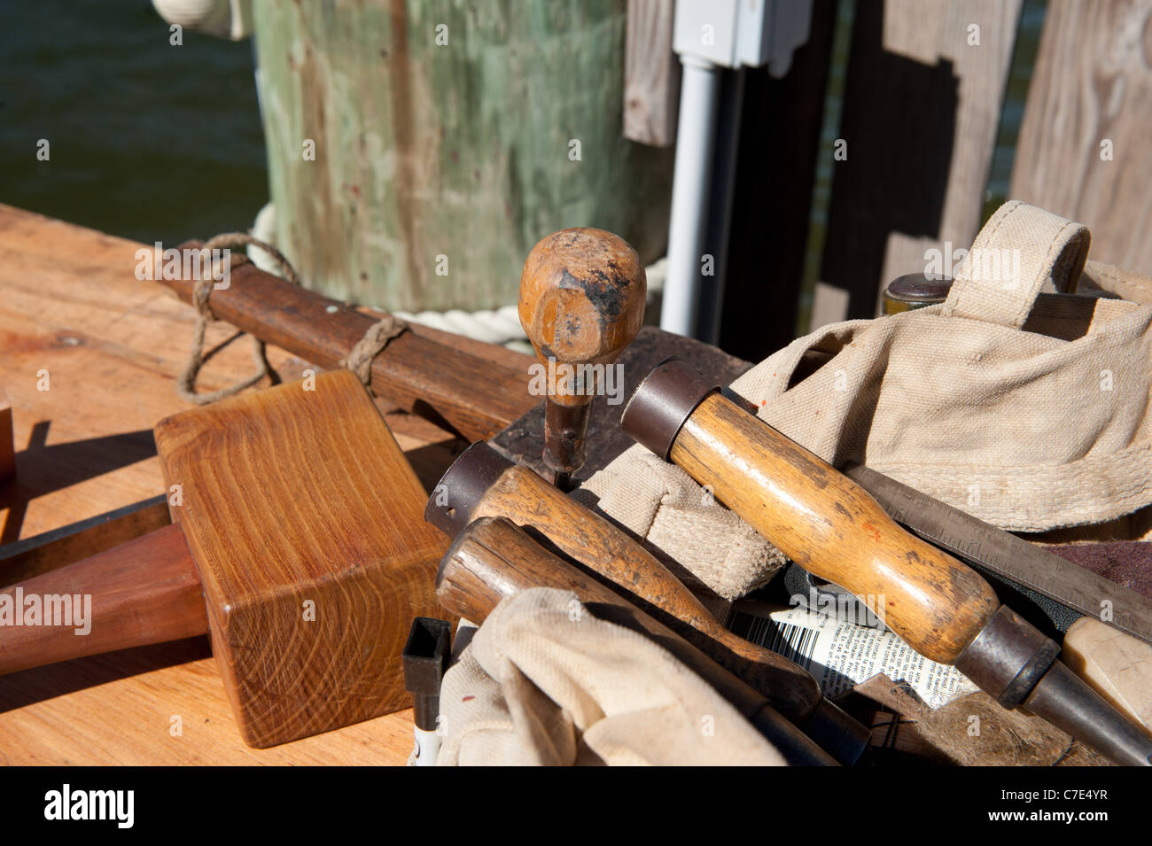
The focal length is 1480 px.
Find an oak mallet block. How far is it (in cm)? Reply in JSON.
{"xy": [304, 550], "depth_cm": 60.0}
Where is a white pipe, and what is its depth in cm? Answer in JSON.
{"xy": [690, 195], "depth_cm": 101.5}
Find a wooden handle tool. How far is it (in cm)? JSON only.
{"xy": [632, 576], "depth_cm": 54.5}
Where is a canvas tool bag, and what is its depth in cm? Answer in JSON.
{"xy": [582, 695], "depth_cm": 49.5}
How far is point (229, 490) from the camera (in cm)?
62.6
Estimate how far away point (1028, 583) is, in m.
0.567
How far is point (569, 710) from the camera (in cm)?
49.4
